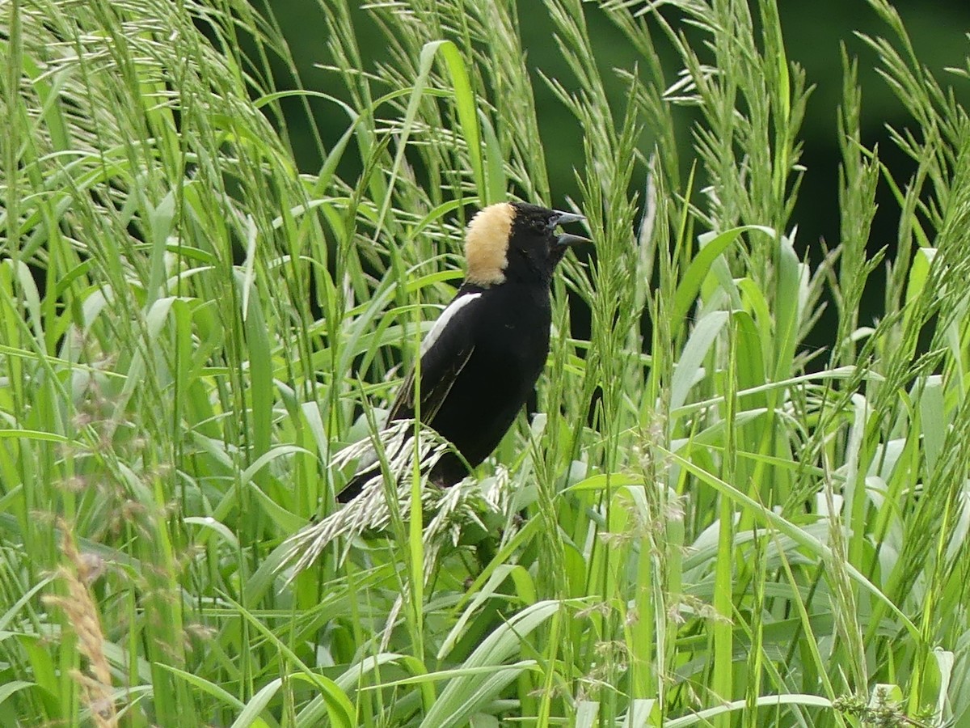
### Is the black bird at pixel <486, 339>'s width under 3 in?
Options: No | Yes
Yes

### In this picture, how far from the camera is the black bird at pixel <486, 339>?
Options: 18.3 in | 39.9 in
39.9 in

